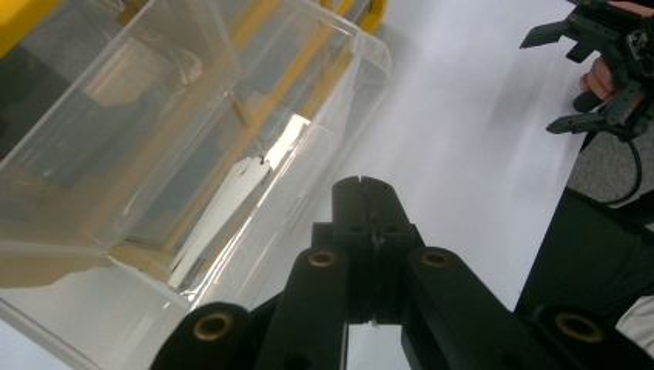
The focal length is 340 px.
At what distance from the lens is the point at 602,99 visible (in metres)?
0.353

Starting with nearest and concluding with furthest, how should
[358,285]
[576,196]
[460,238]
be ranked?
1. [358,285]
2. [460,238]
3. [576,196]

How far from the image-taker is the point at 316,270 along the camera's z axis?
6.8 centimetres

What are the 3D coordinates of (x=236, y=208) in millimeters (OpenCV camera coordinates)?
(-97, 25, 359)

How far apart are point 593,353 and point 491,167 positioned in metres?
0.393

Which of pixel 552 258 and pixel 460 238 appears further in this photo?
pixel 552 258

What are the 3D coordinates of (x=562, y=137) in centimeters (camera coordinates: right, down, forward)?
(29.6, -6.0, 41.8)

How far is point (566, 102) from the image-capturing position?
42.9cm

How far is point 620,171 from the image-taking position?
1.204m

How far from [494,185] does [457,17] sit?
23.6cm

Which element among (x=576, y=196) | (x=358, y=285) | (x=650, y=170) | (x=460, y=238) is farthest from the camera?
(x=650, y=170)

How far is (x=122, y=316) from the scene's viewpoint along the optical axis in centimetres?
35.5

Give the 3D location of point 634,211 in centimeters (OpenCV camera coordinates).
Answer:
(55.9, 4.8, 60.4)

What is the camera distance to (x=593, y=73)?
35.4 centimetres

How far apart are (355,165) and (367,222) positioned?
0.317 meters

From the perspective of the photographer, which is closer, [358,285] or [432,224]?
[358,285]

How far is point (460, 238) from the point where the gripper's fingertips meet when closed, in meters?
0.312

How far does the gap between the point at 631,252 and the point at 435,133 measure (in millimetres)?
355

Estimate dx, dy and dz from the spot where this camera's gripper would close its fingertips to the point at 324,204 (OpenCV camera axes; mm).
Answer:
(-13, 14, 275)

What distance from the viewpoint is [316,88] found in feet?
1.264

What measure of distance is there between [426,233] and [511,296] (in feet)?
0.381

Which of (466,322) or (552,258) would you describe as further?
(552,258)

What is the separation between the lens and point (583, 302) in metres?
0.462

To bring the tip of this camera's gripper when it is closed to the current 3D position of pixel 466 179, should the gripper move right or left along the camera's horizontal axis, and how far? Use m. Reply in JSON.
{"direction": "right", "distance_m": 0.158}

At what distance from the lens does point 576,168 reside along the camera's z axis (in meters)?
1.203

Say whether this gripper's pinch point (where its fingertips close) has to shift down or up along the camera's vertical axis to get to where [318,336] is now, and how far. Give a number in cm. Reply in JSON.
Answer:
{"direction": "down", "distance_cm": 1.6}

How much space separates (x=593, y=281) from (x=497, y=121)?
276 millimetres
